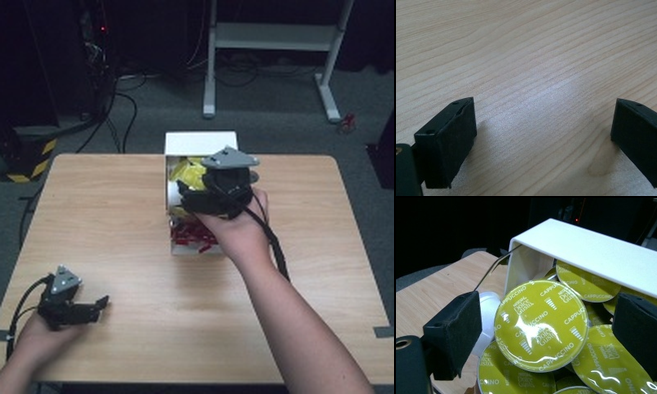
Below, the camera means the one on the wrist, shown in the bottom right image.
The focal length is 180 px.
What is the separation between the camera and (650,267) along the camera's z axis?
124 millimetres

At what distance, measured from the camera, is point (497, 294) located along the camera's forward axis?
0.144m

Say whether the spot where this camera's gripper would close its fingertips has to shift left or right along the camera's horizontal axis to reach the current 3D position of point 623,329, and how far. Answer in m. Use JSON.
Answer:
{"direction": "right", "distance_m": 0.035}

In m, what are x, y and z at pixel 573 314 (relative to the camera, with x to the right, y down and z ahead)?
(0.026, 0.010, 0.097)

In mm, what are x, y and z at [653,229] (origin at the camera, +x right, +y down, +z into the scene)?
(957, -502, 1297)

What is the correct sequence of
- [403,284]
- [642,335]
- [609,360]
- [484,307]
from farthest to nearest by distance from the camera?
[403,284]
[484,307]
[609,360]
[642,335]

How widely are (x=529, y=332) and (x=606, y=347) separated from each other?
0.149 ft

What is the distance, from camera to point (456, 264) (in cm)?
52.5

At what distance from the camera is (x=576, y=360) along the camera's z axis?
0.320 ft

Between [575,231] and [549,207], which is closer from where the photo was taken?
[575,231]

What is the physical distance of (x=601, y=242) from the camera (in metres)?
0.147

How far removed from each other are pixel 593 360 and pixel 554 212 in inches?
55.37

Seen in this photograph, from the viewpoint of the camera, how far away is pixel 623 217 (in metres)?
1.259

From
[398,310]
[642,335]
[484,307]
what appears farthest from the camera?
[398,310]

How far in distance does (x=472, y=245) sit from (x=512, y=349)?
4.843 ft

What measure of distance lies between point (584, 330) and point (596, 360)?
0.019 m

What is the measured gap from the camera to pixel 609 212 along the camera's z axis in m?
1.360

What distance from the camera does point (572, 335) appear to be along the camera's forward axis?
3.62 inches

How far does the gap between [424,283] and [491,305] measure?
0.412m

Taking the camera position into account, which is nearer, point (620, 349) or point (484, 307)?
point (620, 349)

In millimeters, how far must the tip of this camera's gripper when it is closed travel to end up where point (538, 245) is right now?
51

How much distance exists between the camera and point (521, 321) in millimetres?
100

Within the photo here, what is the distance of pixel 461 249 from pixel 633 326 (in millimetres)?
1481

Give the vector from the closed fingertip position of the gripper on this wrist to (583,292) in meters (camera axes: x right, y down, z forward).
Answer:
(0.028, -0.009, 0.014)

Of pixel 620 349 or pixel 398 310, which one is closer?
pixel 620 349

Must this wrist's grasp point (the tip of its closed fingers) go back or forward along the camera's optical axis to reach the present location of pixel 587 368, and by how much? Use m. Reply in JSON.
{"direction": "back", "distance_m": 0.020}

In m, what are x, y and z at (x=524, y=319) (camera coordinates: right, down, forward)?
(-0.001, 0.014, 0.100)
